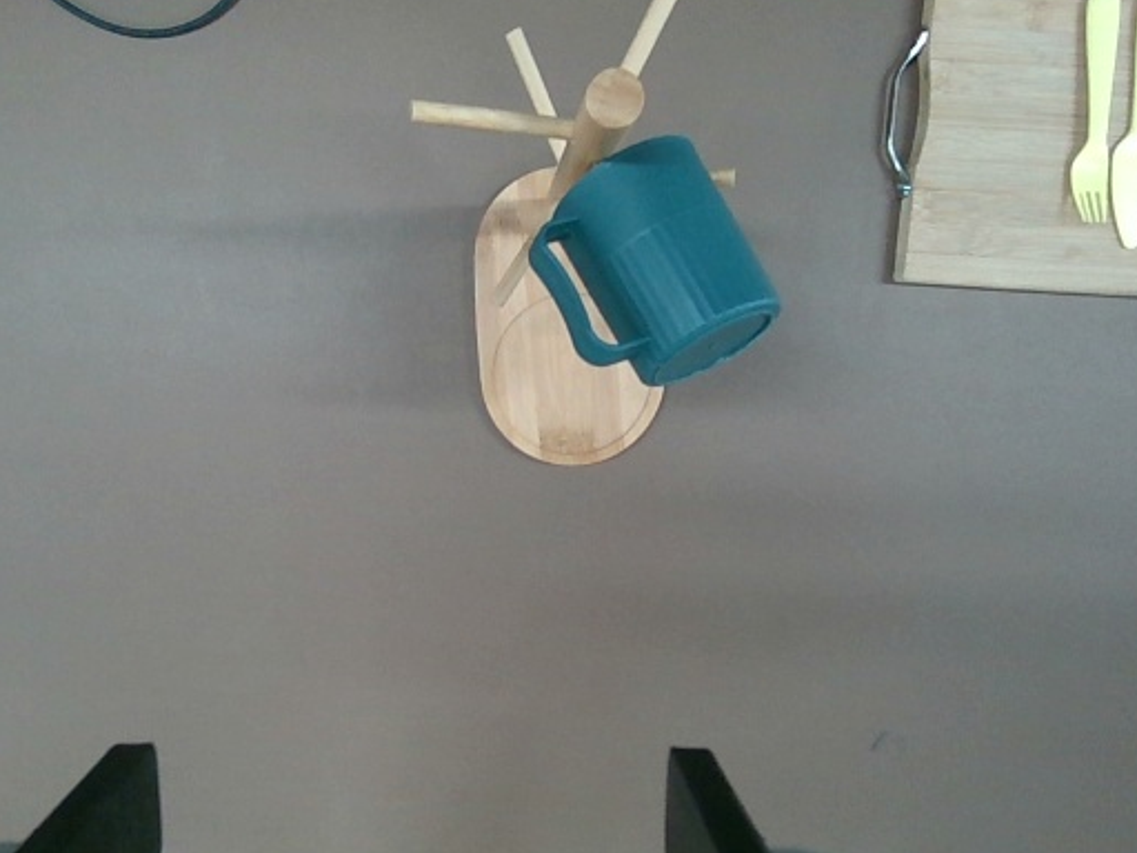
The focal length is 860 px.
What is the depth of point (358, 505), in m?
0.668
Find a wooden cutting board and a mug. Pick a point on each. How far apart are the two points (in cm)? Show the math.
Wooden cutting board: at (989, 214), depth ≈ 61.6 cm
Mug: at (660, 252), depth ≈ 38.6 cm
Offset across the image ≈ 30.3 cm
Depth offset = 61.6 - 38.6 = 23.0 cm
Straight-line distance = sqrt(offset across the image^2 + depth offset^2) = sqrt(30.3^2 + 23.0^2) = 38.0 cm
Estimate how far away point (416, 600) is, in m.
0.676
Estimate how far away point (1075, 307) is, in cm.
63.9
